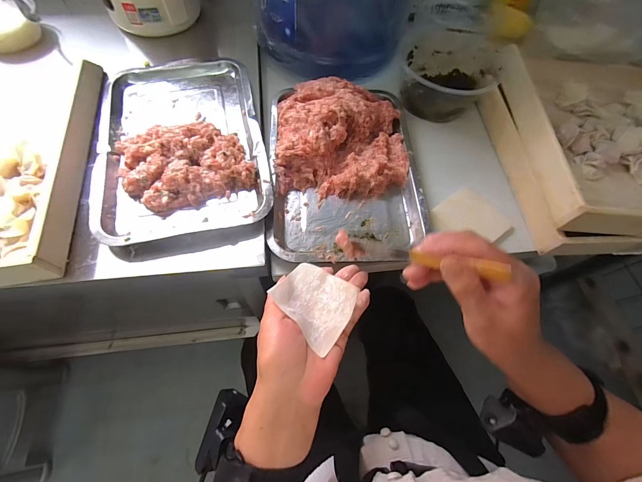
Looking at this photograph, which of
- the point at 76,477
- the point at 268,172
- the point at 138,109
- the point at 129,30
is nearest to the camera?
the point at 268,172

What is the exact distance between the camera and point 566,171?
346mm

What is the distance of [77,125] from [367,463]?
541 mm

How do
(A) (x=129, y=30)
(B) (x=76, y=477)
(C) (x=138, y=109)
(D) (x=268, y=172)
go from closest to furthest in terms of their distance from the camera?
1. (D) (x=268, y=172)
2. (C) (x=138, y=109)
3. (A) (x=129, y=30)
4. (B) (x=76, y=477)

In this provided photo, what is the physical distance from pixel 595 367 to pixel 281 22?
121.2 cm

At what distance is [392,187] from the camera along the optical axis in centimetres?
42.9

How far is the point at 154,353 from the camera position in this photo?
968 millimetres

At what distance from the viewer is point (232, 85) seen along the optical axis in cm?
45.5

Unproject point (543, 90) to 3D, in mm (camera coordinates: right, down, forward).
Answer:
(352, -238, 471)

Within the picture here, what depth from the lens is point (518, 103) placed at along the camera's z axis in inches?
16.86

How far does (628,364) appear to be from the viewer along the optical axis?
2.833 ft

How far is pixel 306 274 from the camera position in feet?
1.091

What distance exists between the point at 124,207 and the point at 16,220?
0.097m

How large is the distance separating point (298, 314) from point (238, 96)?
1.132ft

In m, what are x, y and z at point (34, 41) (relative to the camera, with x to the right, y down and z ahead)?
(-0.469, -0.327, 0.493)

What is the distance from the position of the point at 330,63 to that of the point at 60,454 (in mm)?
1227

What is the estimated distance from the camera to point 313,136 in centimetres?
40.5

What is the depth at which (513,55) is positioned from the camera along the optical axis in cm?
44.2

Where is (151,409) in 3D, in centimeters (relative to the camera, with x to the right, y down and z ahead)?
(-53.8, 53.3, 94.1)

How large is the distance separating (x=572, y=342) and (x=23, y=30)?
148.7 cm

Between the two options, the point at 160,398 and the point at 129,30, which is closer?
the point at 129,30

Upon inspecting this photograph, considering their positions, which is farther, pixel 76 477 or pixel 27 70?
pixel 76 477

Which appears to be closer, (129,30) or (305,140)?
(305,140)
